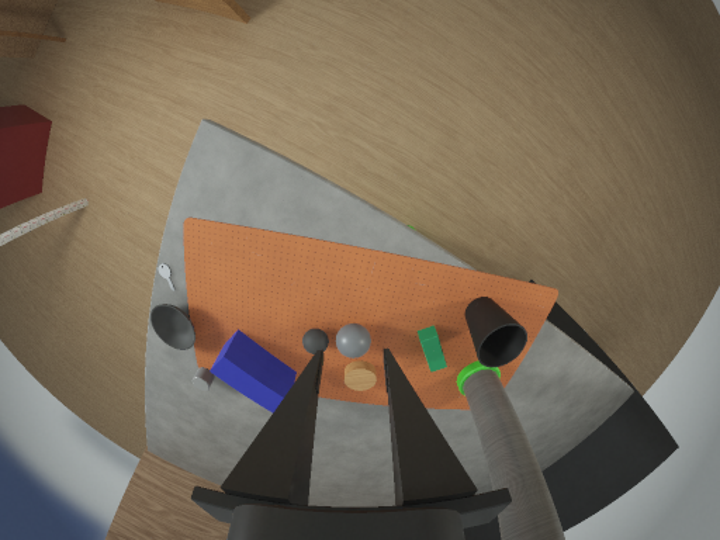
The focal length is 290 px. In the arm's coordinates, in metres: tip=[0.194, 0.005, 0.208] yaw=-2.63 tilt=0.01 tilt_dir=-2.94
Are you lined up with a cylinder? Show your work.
Cylinder: pixel (360, 376)
Where the gripper would land: (355, 221)
Error right in the picture ≈ -0.002 m
Error up in the picture ≈ -0.269 m
Picture right, in the arm's axes = (cos(yaw), sin(yaw)) = (cos(-2.63), sin(-2.63)) = (-0.872, -0.490)
Picture up, in the arm's axes = (-sin(yaw), cos(yaw)) = (0.490, -0.872)
Move = error right × picture right + error up × picture up = -0.002 × (-0.872, -0.490) + (-0.269) × (0.490, -0.872) = (-0.130, 0.236) m
New position = tip + move = (0.194, 0.005) + (-0.130, 0.236) = (0.064, 0.241) m
Length of the move = √((-0.130)² + 0.236²) = 0.269 m
Lined up (within 0.02 m)? 0.269 ≥ 0.02, so no
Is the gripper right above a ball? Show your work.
Ball: pixel (353, 341)
Where the gripper would land: (355, 221)
Error right in the picture ≈ -0.009 m
Error up in the picture ≈ -0.165 m
Picture right, in the arm's axes = (cos(yaw), sin(yaw)) = (cos(-2.63), sin(-2.63)) = (-0.872, -0.490)
Picture up, in the arm's axes = (-sin(yaw), cos(yaw)) = (0.490, -0.872)
Move = error right × picture right + error up × picture up = -0.009 × (-0.872, -0.490) + (-0.165) × (0.490, -0.872) = (-0.073, 0.148) m
New position = tip + move = (0.194, 0.005) + (-0.073, 0.148) = (0.121, 0.153) m
Length of the move = √((-0.073)² + 0.148²) = 0.165 m
Lined up (within 0.02 m)? 0.165 ≥ 0.02, so no
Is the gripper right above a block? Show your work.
Block: pixel (432, 348)
Where the gripper would land: (355, 221)
Error right in the picture ≈ 0.118 m
Error up in the picture ≈ -0.203 m
Picture right, in the arm's axes = (cos(yaw), sin(yaw)) = (cos(-2.63), sin(-2.63)) = (-0.872, -0.490)
Picture up, in the arm's axes = (-sin(yaw), cos(yaw)) = (0.490, -0.872)
Move = error right × picture right + error up × picture up = 0.118 × (-0.872, -0.490) + (-0.203) × (0.490, -0.872) = (-0.202, 0.119) m
New position = tip + move = (0.194, 0.005) + (-0.202, 0.119) = (-0.008, 0.124) m
Length of the move = √((-0.202)² + 0.119²) = 0.234 m
Lined up (within 0.02 m)? 0.234 ≥ 0.02, so no
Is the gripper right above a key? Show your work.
Key: pixel (166, 273)
Where the gripper would land: (355, 221)
Error right in the picture ≈ -0.330 m
Error up in the picture ≈ -0.066 m
Picture right, in the arm's axes = (cos(yaw), sin(yaw)) = (cos(-2.63), sin(-2.63)) = (-0.872, -0.490)
Picture up, in the arm's axes = (-sin(yaw), cos(yaw)) = (0.490, -0.872)
Move = error right × picture right + error up × picture up = -0.330 × (-0.872, -0.490) + (-0.066) × (0.490, -0.872) = (0.255, 0.219) m
New position = tip + move = (0.194, 0.005) + (0.255, 0.219) = (0.449, 0.224) m
Length of the move = √(0.255² + 0.219²) = 0.336 m
Lined up (within 0.02 m)? 0.336 ≥ 0.02, so no
